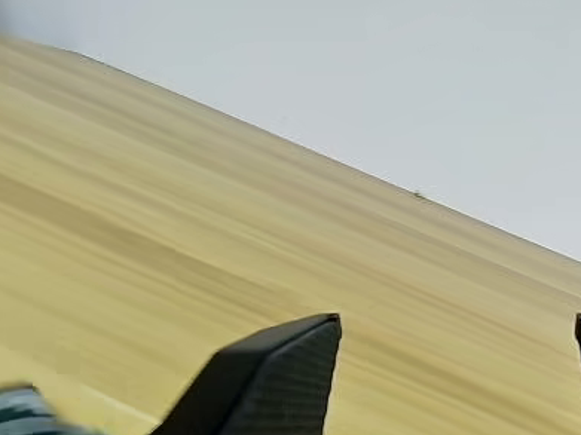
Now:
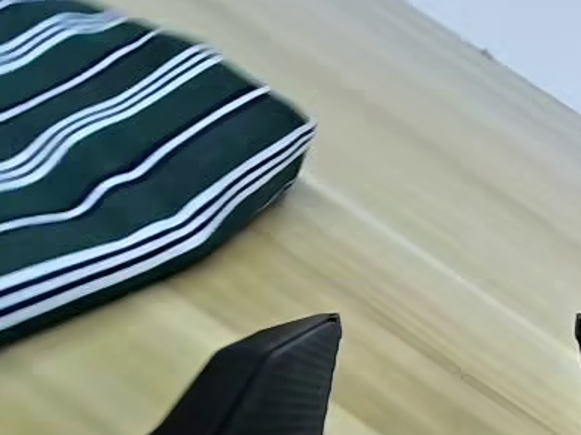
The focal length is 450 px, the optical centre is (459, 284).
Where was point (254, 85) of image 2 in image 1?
hidden
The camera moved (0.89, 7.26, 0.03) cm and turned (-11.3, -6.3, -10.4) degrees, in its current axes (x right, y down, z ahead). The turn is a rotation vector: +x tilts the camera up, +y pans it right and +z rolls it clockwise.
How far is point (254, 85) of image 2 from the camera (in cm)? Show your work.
Same point in image 1: hidden, so can't triangulate
Estimated depth: about 19.4 cm
